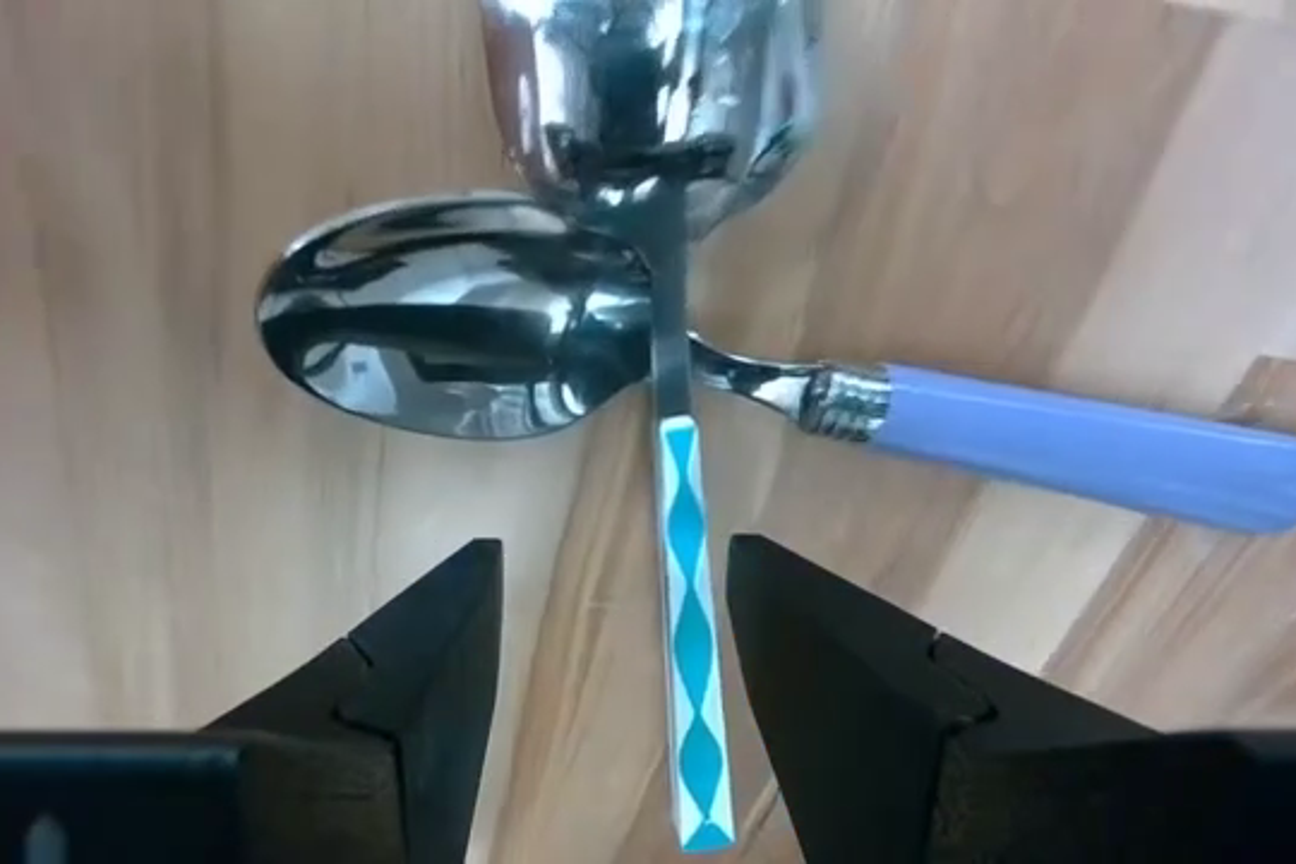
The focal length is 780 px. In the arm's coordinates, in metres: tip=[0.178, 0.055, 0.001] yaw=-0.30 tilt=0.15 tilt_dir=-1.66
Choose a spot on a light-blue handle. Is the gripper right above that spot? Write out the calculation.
Light-blue handle: pixel (1225, 476)
Where the gripper would land: (617, 518)
Gap right in the picture ≈ 0.093 m
Gap up in the picture ≈ 0.008 m
Picture right, in the arm's axes = (cos(yaw), sin(yaw)) = (cos(-0.30), sin(-0.30)) = (0.955, -0.296)
Picture up, in the arm's axes = (-sin(yaw), cos(yaw)) = (0.296, 0.955)
Move = gap right × picture right + gap up × picture up = 0.093 × (0.955, -0.296) + 0.008 × (0.296, 0.955) = (0.091, -0.020) m
Target = tip + move = (0.178, 0.055) + (0.091, -0.020) = (0.269, 0.035) m
Distance to move = √(0.091² + (-0.020)²) = 0.093 m
Lined up (within 0.02 m)? 0.093 ≥ 0.02, so no
